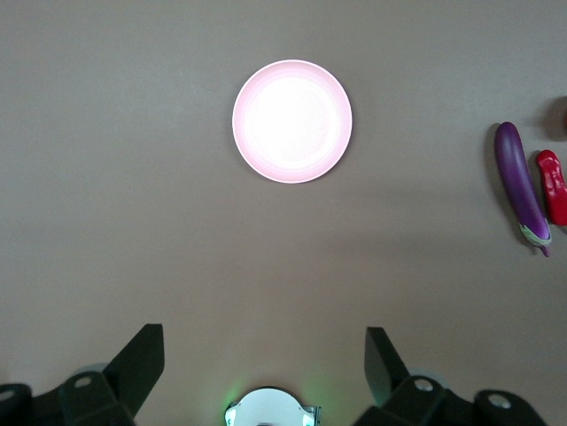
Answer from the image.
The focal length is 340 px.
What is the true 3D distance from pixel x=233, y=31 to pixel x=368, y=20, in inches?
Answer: approximately 8.6 inches
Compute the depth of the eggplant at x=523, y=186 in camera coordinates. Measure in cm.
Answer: approximately 56.5 centimetres
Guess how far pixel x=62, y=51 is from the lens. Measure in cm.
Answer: approximately 58.2 centimetres
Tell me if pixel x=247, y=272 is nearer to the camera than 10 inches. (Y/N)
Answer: N
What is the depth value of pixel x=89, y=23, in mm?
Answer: approximately 569 millimetres
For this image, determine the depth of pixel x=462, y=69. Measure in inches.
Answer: approximately 22.0 inches
